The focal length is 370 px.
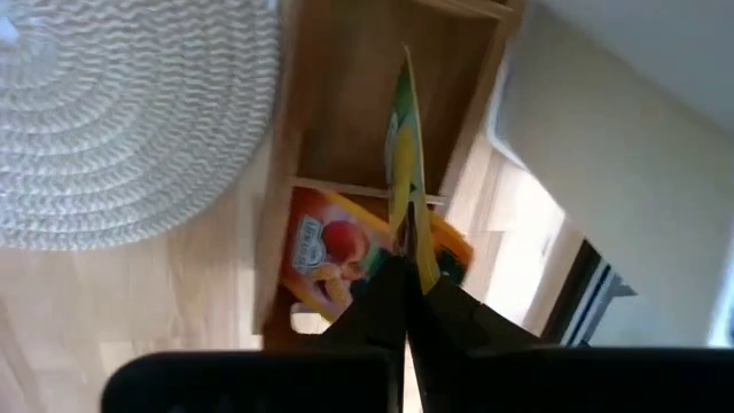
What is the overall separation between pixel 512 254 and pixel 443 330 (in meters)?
0.212

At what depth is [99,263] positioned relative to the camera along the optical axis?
190mm

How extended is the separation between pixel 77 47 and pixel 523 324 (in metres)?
0.325

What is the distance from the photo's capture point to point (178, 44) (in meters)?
0.149

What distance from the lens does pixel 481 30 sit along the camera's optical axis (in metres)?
0.146

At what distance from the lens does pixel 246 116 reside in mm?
168

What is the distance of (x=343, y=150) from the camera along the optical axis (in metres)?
0.166

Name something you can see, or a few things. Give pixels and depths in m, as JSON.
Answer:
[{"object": "orange-red sachet", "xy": [327, 255], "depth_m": 0.171}]

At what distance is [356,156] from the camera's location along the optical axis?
0.550 feet

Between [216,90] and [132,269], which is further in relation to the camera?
[132,269]

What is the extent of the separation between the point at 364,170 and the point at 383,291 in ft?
0.315

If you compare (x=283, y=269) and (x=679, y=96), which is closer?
(x=679, y=96)

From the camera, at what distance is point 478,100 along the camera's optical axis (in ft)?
0.494

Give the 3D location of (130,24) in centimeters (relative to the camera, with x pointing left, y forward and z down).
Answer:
(9.5, 14.2, -7.0)

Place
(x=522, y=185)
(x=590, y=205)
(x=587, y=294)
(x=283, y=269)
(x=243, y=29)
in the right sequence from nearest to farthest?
(x=590, y=205), (x=243, y=29), (x=283, y=269), (x=522, y=185), (x=587, y=294)

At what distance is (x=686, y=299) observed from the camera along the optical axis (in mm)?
102

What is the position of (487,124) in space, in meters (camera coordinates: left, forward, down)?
(-0.058, 0.189, -0.042)

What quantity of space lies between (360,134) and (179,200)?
3.69 inches
